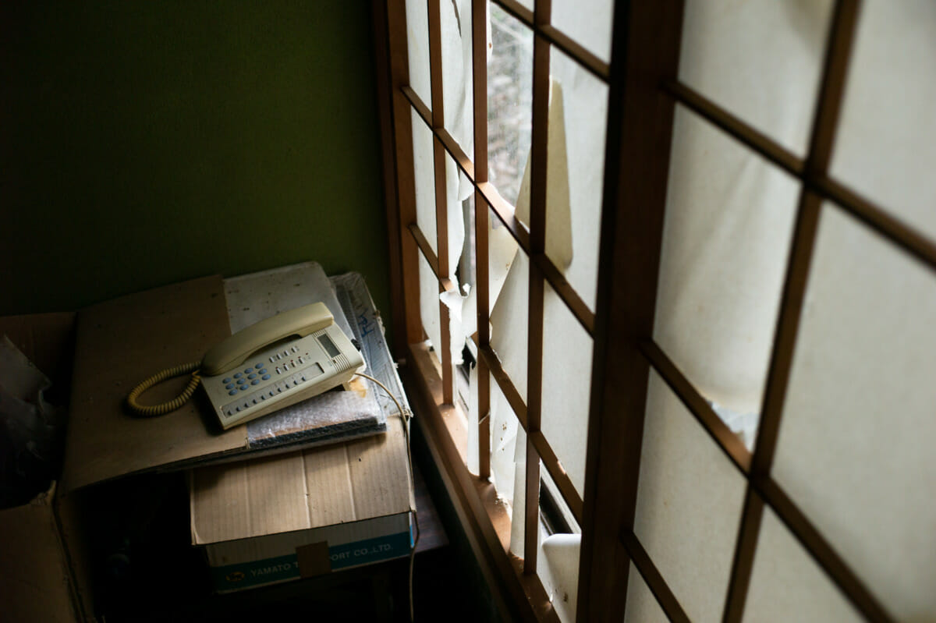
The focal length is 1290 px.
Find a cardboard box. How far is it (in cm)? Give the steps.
Pixel: (304, 511)
Opposite edges: (192, 537), (411, 486)
Size in pixels = √((411 - 192)² + (537 - 486)²) = 225 px
True size ≈ 30.2 cm
Distance = focal length × true size / size in pixels = 1290 × 30.2 / 225 = 173.1 cm
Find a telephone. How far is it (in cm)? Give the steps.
Pixel: (266, 366)
Opposite edges: (131, 408), (350, 341)
Size in pixels = √((350 - 131)² + (408 - 341)²) = 229 px
True size ≈ 31.8 cm
Distance = focal length × true size / size in pixels = 1290 × 31.8 / 229 = 179.1 cm
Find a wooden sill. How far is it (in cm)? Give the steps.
Pixel: (473, 494)
Opposite edges: (409, 346), (529, 619)
Size in pixels = √((529 - 409)² + (619 - 346)²) = 298 px
True size ≈ 43.3 cm
Distance = focal length × true size / size in pixels = 1290 × 43.3 / 298 = 187.4 cm
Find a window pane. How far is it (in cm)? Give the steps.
Pixel: (724, 267)
Opposite edges: (712, 126), (749, 446)
Size in pixels = √((749 - 712)² + (446 - 126)²) = 322 px
True size ≈ 29.4 cm
Distance = focal length × true size / size in pixels = 1290 × 29.4 / 322 = 117.8 cm
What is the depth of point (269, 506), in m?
1.718
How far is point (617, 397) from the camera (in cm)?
130.4
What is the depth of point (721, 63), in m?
1.145
